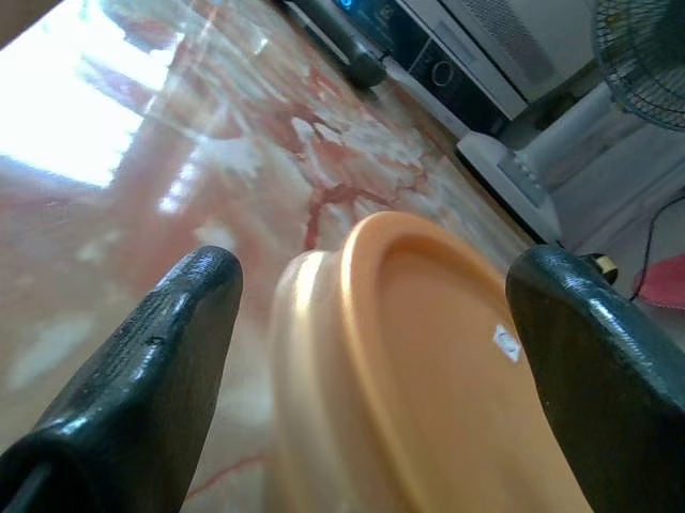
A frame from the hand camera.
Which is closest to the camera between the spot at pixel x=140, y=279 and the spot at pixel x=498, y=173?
The spot at pixel x=140, y=279 is closer.
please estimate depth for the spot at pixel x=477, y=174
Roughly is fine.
The depth is 0.62 m.
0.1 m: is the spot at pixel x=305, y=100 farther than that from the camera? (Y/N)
Y
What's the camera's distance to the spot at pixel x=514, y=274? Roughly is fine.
Around 0.09 m.
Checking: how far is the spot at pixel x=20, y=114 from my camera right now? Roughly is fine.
About 0.13 m.
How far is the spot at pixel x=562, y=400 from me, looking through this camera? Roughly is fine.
0.08 m or so.
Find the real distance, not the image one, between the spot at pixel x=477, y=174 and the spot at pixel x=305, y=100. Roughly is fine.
That's roughly 0.38 m.
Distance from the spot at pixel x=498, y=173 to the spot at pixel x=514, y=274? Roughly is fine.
I'd say 0.55 m.
